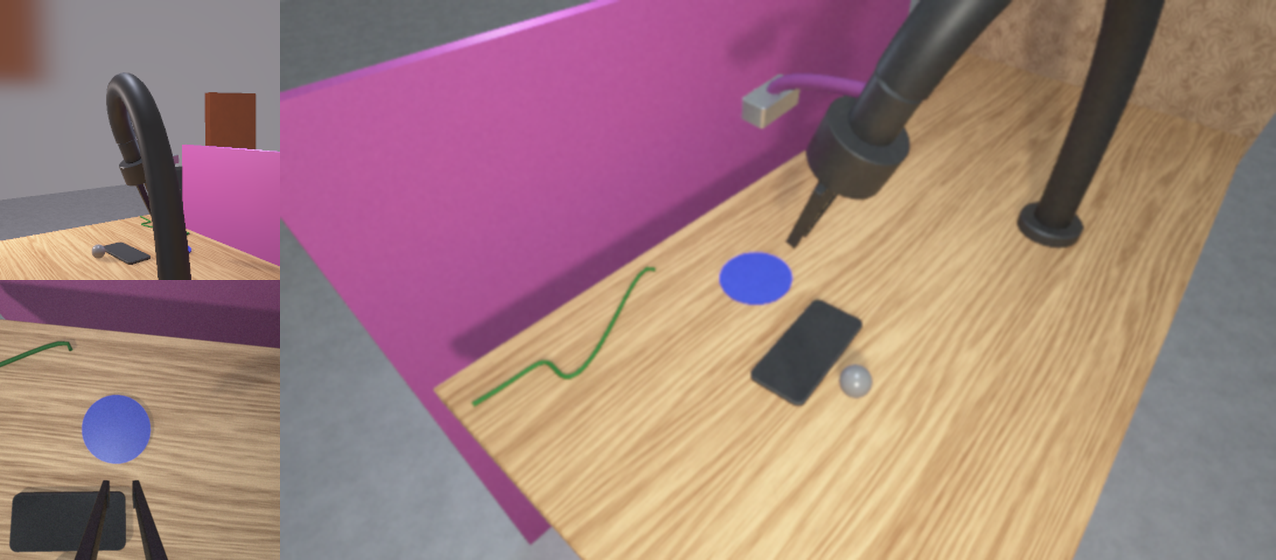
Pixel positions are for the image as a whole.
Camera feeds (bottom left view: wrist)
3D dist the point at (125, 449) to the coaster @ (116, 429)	0.030 metres.
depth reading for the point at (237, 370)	0.274 metres.
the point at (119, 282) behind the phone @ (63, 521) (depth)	0.143 metres.
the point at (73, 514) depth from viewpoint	0.210 metres.
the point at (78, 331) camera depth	0.248 metres.
